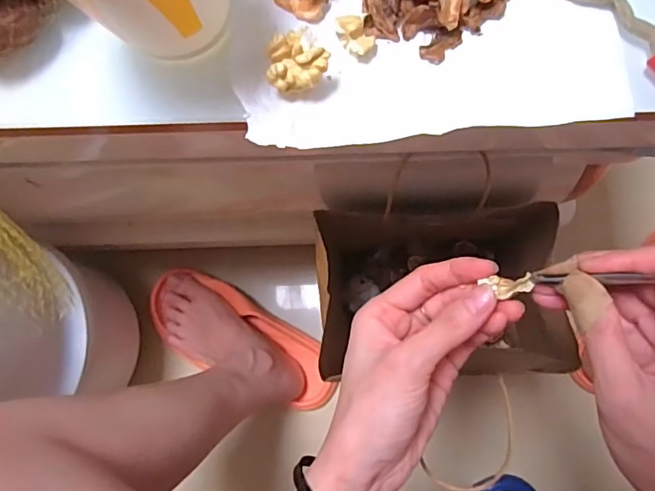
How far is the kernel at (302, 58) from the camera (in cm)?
23.3
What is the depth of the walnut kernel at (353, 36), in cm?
24.4
